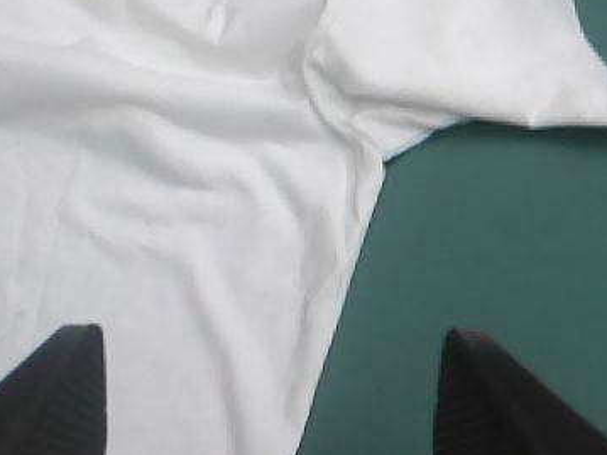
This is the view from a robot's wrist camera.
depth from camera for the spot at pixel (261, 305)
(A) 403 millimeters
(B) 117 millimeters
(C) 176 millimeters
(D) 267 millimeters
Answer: A
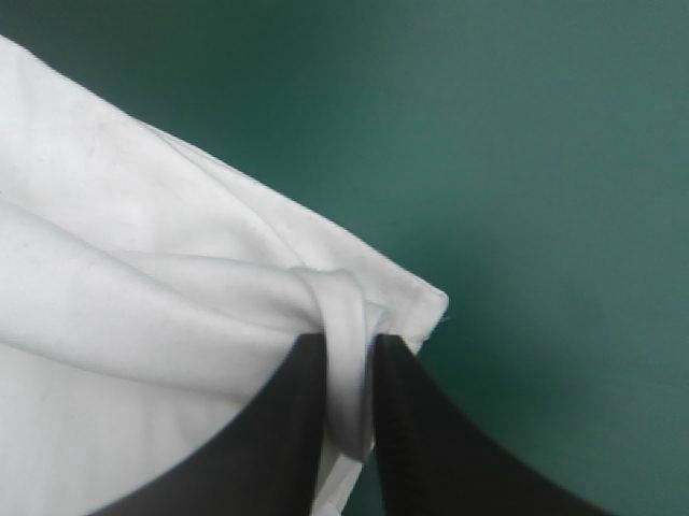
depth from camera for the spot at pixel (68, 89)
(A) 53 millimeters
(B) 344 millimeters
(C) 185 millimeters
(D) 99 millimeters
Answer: C
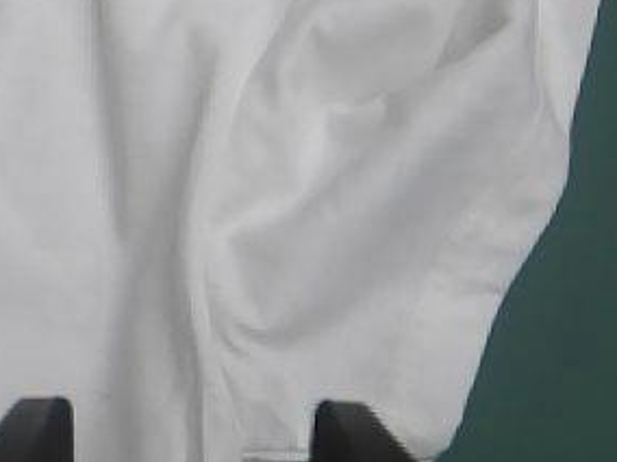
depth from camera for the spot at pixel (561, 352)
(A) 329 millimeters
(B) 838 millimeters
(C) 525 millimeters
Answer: A
